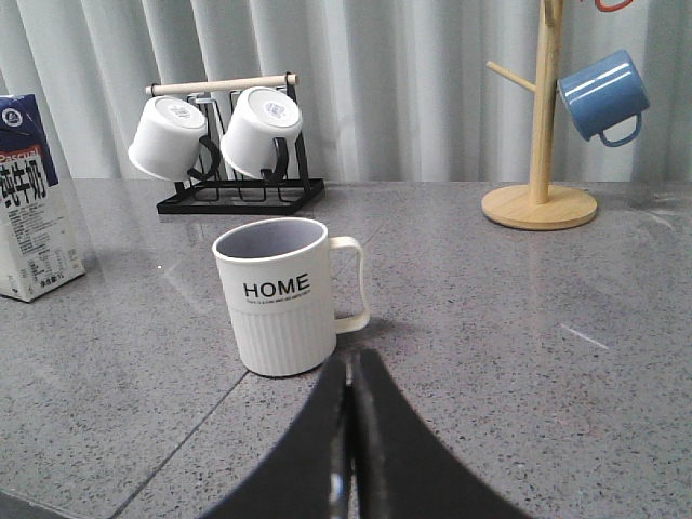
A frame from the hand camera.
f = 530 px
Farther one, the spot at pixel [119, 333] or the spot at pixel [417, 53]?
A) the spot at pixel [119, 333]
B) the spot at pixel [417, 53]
B) the spot at pixel [417, 53]
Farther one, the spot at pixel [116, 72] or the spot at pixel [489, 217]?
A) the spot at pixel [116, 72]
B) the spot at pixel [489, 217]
A) the spot at pixel [116, 72]
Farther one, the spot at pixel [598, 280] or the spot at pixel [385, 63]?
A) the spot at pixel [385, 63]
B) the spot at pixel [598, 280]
A) the spot at pixel [385, 63]
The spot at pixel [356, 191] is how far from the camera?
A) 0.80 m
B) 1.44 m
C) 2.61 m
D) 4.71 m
A) 0.80 m
